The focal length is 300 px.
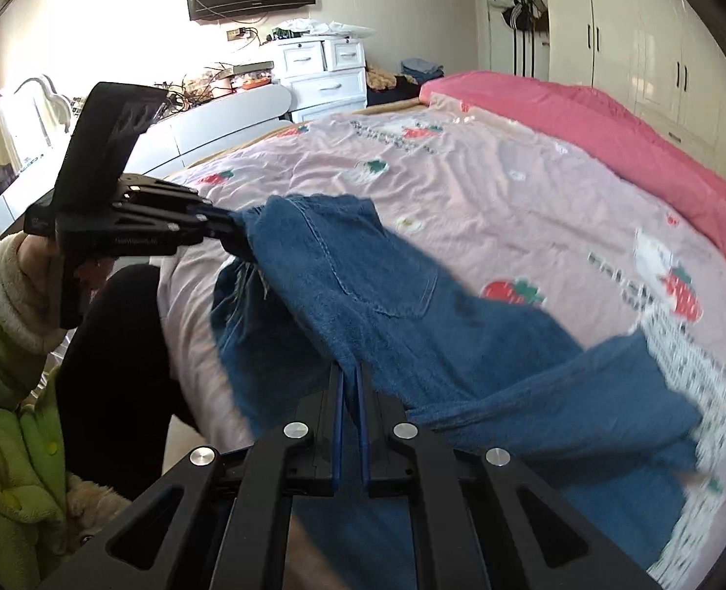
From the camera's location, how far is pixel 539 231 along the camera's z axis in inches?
12.53

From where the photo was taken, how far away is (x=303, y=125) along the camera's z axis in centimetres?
62.1

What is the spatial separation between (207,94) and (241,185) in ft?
3.963

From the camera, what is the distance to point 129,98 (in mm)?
95

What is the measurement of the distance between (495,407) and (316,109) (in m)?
1.635

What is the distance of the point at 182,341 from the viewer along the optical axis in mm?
255

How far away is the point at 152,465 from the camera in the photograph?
0.258m

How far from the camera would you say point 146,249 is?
0.424ft

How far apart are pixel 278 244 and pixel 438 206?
0.254 m

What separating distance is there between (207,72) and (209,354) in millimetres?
1592

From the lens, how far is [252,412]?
18.5 centimetres

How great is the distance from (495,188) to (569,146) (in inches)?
13.63

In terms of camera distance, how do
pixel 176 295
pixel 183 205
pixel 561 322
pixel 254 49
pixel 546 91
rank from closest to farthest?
pixel 183 205 < pixel 561 322 < pixel 176 295 < pixel 546 91 < pixel 254 49

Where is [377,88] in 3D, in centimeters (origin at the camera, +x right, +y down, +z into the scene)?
(9.8, -122.8, 148.4)

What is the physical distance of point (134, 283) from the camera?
11.81 inches

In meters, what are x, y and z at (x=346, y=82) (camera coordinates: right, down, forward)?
(-0.077, -1.195, 1.380)

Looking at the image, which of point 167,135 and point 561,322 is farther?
point 167,135

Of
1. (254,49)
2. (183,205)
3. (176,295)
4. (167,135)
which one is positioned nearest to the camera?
(183,205)

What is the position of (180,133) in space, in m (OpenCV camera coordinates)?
(-0.765, -0.695, 0.967)

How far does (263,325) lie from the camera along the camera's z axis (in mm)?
208

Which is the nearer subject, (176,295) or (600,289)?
(600,289)

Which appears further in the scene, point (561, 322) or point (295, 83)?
point (295, 83)

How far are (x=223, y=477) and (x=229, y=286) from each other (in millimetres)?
207
